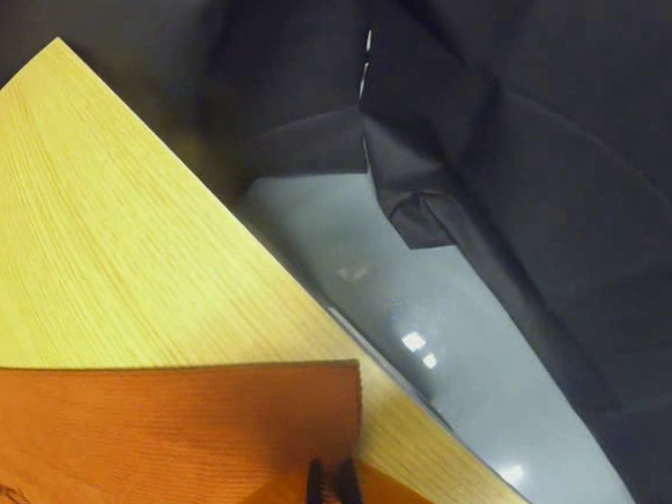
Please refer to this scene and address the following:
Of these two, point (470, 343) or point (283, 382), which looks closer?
point (283, 382)

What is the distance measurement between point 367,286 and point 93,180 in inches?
30.46

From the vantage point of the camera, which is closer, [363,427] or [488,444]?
[363,427]

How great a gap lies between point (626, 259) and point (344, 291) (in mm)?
646

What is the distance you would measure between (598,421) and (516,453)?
0.26 m

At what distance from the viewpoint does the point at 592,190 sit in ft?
1.21

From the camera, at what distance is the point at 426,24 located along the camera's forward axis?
15.34 inches

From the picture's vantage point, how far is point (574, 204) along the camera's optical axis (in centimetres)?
41.8

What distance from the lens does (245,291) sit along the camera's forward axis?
0.13m

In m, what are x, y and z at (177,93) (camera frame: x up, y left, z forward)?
(0.239, 0.198, 0.406)

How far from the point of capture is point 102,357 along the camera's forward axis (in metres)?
0.14

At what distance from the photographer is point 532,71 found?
31.9cm

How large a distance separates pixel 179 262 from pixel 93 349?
6.8cm

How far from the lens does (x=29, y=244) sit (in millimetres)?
161

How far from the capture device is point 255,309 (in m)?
0.13

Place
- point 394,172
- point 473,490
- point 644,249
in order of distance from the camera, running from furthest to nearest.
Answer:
point 394,172
point 644,249
point 473,490

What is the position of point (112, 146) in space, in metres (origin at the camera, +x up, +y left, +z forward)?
(0.066, 0.112, 0.158)

